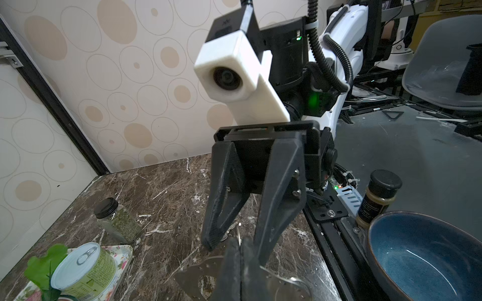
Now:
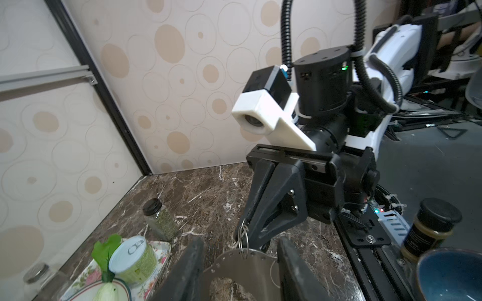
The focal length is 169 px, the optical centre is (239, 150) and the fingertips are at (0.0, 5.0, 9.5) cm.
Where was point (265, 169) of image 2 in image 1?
[225, 152]
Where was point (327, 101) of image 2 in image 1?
[283, 73]
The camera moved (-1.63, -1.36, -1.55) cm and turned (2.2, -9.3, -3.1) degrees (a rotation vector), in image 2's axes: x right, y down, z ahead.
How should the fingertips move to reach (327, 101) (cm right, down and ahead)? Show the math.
Match in image 1: (283, 73)
Lens distortion: small, but non-square pixels can throw off triangulation
Depth by eye ≈ 19.3 cm
Right of the camera ≈ 10.1 cm
Down from the camera ≈ -5.3 cm
From the fingertips = (right, down, depth) − fingertips = (10.1, -5.3, 19.3) − (0.0, 5.0, 9.5) = (10.1, -10.3, 9.8) cm
Would closing now pinch that exact spot? no
